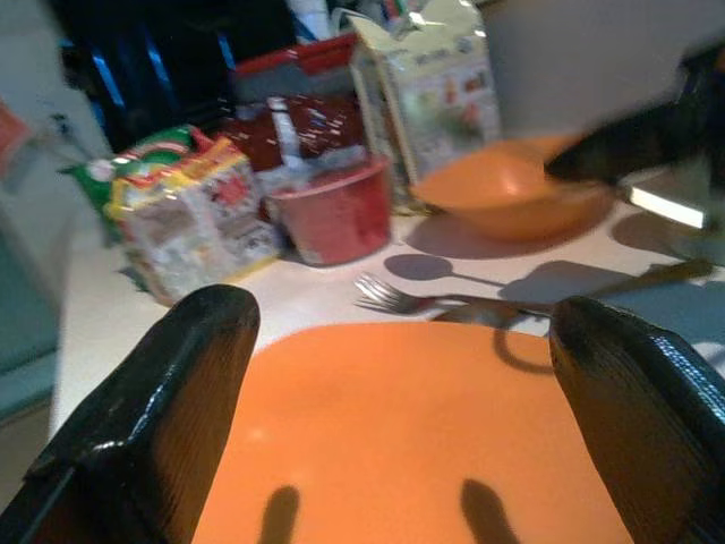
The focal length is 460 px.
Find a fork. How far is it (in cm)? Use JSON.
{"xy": [383, 297], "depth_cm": 34.7}
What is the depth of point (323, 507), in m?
0.193
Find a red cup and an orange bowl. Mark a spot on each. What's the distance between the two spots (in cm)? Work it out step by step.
Red cup: at (335, 220), depth ≈ 43.1 cm
Orange bowl: at (500, 189), depth ≈ 46.4 cm
Difference in the image plane ≈ 16.7 cm
Depth difference = 46.4 - 43.1 = 3.3 cm
Distance = √(difference in the image plane² + depth difference²) = √(16.7² + 3.3²) = 17.0 cm
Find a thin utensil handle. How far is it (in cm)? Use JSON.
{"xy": [698, 266], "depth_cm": 28.1}
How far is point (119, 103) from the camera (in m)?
0.561
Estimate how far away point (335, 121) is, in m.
0.511
